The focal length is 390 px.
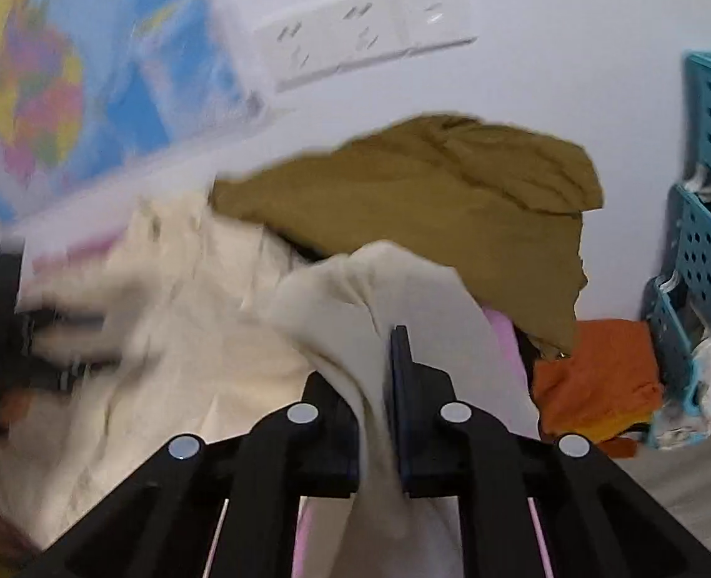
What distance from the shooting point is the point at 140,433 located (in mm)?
260

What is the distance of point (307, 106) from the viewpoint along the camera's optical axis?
0.446 meters

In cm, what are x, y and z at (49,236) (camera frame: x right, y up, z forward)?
(-66.8, 9.4, 64.3)

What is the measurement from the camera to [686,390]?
1.583ft

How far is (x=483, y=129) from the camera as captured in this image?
41.4 cm

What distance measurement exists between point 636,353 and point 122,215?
1012 mm

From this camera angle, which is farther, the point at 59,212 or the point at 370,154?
the point at 59,212

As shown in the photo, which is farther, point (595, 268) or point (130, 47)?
point (595, 268)

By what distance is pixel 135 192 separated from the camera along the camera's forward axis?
1.819 ft

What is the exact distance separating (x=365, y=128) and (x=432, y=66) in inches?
4.55

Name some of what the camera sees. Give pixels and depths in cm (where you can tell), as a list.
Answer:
- orange cloth [596, 376]: 63.0 cm
- olive-brown garment [435, 190]: 36.2 cm
- cream shirt [372, 290]

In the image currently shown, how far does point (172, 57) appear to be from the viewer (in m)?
0.407

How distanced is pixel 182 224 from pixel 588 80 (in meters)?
0.580

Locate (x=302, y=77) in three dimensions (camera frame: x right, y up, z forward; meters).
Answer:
(-0.068, 0.255, 0.419)

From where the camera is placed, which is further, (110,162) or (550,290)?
(110,162)

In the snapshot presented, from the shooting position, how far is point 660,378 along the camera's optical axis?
23.27 inches

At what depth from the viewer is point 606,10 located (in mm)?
297

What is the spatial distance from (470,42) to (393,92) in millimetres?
111
